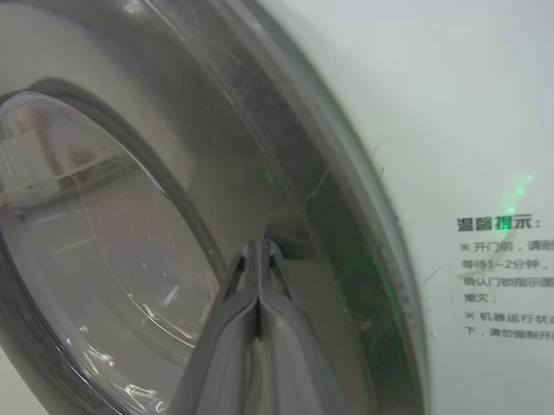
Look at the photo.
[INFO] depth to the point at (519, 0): 4 inches
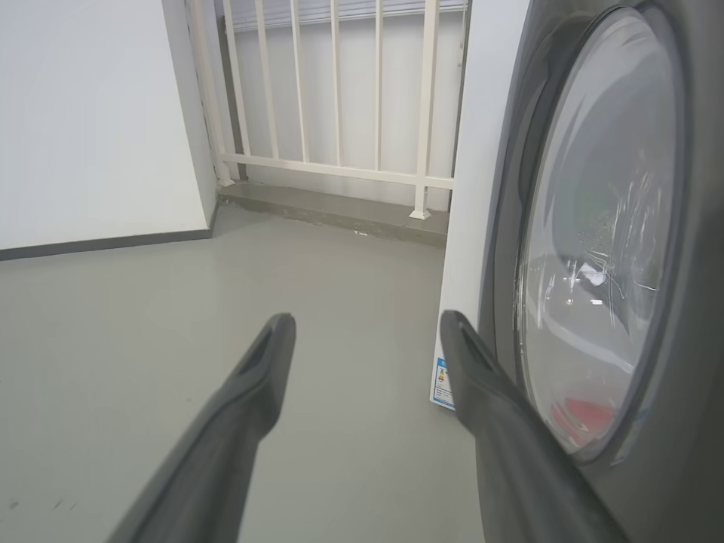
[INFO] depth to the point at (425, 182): 53 inches
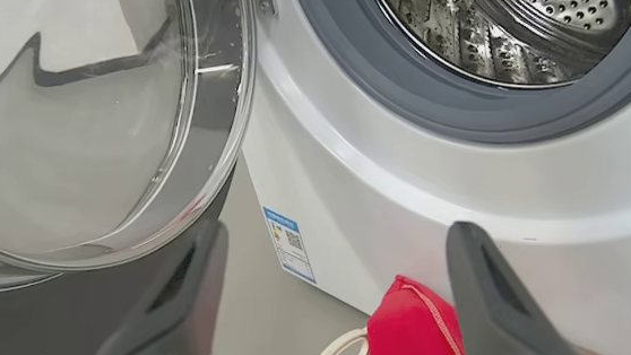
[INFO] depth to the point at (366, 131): 22 inches
